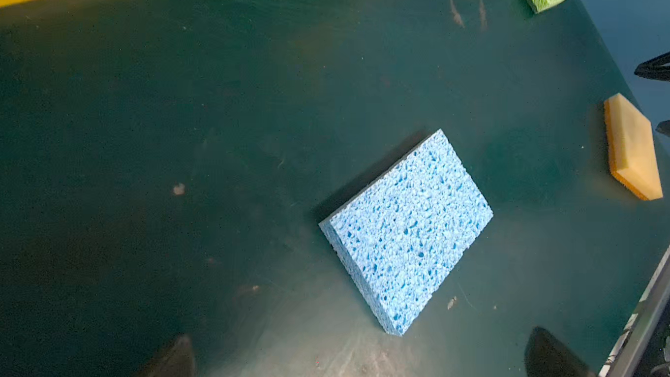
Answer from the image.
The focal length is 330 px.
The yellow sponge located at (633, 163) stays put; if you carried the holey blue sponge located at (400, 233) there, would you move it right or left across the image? right
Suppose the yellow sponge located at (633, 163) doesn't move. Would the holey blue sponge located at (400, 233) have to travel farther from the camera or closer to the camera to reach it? farther
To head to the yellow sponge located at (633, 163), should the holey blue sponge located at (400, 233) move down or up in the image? up
